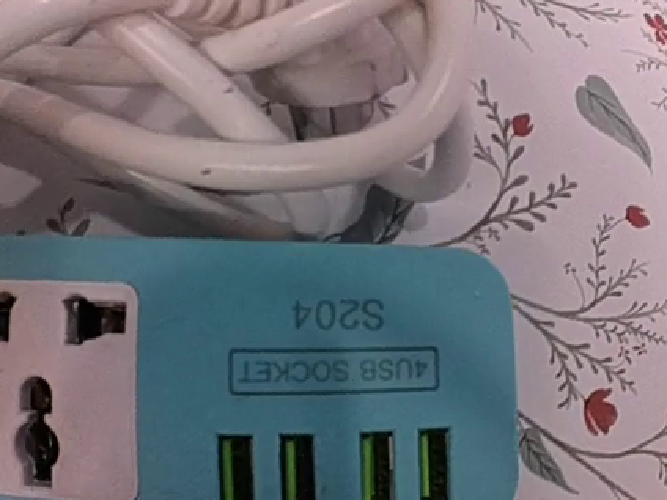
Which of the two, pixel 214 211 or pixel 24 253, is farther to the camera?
pixel 214 211

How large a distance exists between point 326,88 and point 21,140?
0.076 meters

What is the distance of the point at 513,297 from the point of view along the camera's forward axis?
120 mm

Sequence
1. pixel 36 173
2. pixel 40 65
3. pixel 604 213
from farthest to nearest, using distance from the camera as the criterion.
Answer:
pixel 604 213
pixel 36 173
pixel 40 65

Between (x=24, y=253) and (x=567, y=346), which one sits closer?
(x=24, y=253)

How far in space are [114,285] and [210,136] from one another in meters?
0.059

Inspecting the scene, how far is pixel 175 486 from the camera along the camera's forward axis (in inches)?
2.45

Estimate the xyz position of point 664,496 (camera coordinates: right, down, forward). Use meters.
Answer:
(0.088, 0.066, 0.114)

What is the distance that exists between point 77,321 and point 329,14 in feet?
0.180

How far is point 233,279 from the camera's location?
0.236 ft

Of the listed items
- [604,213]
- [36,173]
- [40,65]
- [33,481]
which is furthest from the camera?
[604,213]

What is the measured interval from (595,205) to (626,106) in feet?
0.127

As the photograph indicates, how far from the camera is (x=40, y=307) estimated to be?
0.207 ft

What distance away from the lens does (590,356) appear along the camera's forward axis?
0.394 ft

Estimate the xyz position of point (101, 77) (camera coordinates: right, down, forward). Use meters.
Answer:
(-0.044, -0.032, 0.092)

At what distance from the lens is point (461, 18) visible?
80 millimetres

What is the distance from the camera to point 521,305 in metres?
0.120

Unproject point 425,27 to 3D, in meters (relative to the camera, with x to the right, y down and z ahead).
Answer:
(0.015, -0.037, 0.083)

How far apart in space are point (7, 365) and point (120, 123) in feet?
0.136

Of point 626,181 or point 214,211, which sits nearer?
point 214,211

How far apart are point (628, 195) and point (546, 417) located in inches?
2.62

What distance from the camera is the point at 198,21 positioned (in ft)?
0.241

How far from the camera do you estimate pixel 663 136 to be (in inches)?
5.57
